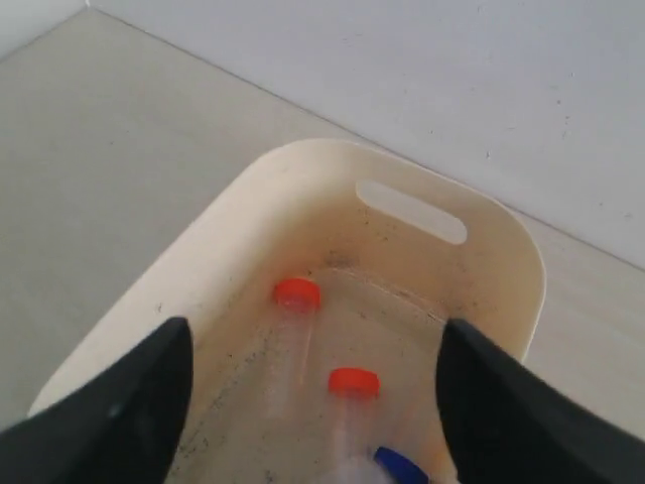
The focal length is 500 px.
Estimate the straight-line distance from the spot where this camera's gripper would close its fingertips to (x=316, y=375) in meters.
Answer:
0.242

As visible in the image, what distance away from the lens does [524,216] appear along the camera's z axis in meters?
0.416

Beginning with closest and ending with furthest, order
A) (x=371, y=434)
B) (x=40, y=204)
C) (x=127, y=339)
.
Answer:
(x=127, y=339) → (x=371, y=434) → (x=40, y=204)

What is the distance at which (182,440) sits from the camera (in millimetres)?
333

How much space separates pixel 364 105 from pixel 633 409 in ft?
1.003

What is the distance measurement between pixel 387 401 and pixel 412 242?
0.355 ft

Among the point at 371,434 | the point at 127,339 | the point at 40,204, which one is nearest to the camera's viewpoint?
the point at 127,339

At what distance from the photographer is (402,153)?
0.467m

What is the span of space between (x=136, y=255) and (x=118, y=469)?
37.9cm

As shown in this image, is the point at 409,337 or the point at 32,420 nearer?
the point at 32,420

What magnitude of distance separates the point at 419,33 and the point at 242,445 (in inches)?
12.03

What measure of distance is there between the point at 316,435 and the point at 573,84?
0.904 feet

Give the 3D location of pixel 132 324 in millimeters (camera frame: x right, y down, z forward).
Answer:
(-93, 52, 248)

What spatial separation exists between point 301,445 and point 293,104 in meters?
0.335

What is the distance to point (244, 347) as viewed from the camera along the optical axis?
1.175 ft

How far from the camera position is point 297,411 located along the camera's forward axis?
1.103ft

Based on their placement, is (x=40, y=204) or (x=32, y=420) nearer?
(x=32, y=420)

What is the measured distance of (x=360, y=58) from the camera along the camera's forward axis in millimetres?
411

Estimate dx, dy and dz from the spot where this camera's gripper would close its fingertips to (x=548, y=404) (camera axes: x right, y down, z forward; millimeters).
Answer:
(37, -2, -40)

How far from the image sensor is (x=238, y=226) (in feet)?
0.951

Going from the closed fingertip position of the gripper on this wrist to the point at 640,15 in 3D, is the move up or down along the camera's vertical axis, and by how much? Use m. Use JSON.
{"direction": "up", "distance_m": 0.137}

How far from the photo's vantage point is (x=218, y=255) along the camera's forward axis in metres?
0.287

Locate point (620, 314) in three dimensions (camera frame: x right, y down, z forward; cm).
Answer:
(21.4, 6.7, 35.8)

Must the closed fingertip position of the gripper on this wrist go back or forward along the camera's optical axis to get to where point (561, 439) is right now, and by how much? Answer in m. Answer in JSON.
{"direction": "back", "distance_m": 0.050}

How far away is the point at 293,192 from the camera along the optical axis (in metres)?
0.311

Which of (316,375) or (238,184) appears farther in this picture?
(316,375)

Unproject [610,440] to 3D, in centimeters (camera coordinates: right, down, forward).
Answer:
(4.1, 3.1, 7.1)
